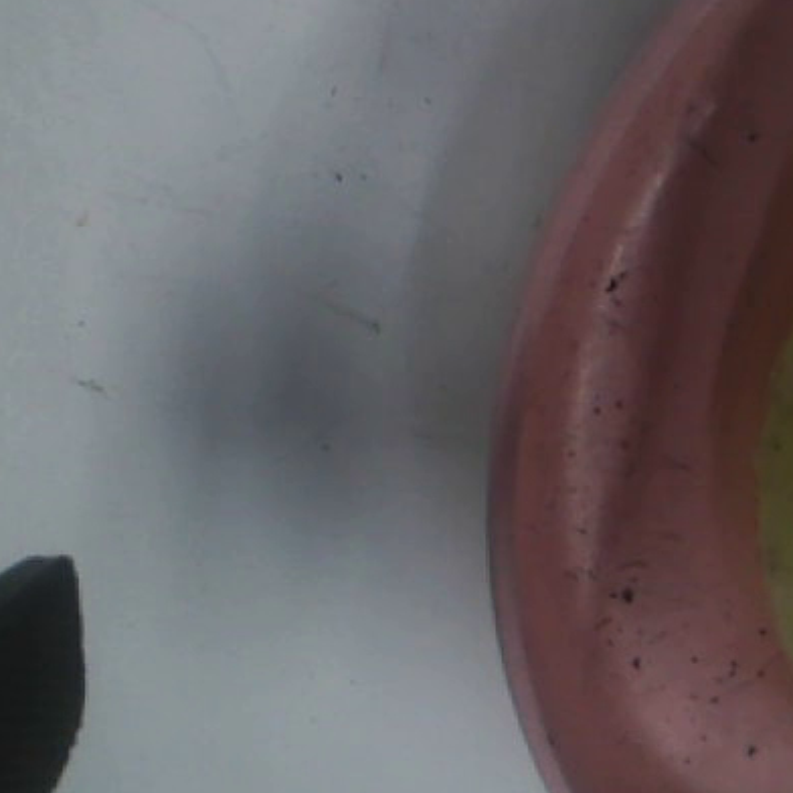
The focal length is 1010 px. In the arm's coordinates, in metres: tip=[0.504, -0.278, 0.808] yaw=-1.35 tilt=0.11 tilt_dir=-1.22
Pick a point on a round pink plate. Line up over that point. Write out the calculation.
Round pink plate: pixel (630, 529)
Where the gripper would land: (410, 454)
Gap right in the image: about 0.035 m
Gap up in the image: about -0.012 m
Image right, in the arm's axes = (cos(yaw), sin(yaw)) = (cos(-1.35), sin(-1.35)) = (0.219, -0.976)
Image up, in the arm's axes = (-sin(yaw), cos(yaw)) = (0.976, 0.219)
Move = gap right * image right + gap up * image up = 0.035 * (0.219, -0.976) + (-0.012) * (0.976, 0.219) = (-0.004, -0.037) m
New position = tip + move = (0.504, -0.278) + (-0.004, -0.037) = (0.500, -0.315) m
Distance to move = sqrt((-0.004)^2 + (-0.037)^2) = 0.037 m
Lined up already (within 0.02 m)? 0.037 >= 0.02, so no
